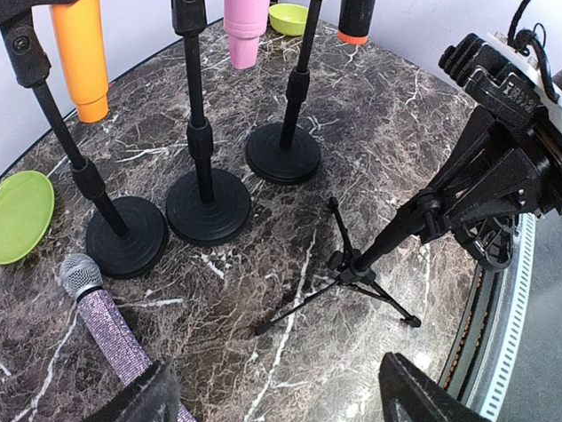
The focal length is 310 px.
Query: I want to know how far pixel 16,245 is from the camera. Answer in inches. Round it. Format: JSON
Result: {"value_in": 12}
Query: Checking: how far is pixel 221,188 from pixel 399,236 in inches? Round it. Format: JSON
Result: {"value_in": 9}
Query: I want to know how far pixel 221,188 is from the camera. Answer in inches. Round it. Format: JSON
Result: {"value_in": 15}
Query: Pixel 309,122 or pixel 196,347, farther from camera? Format: JSON
Result: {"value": "pixel 309,122"}
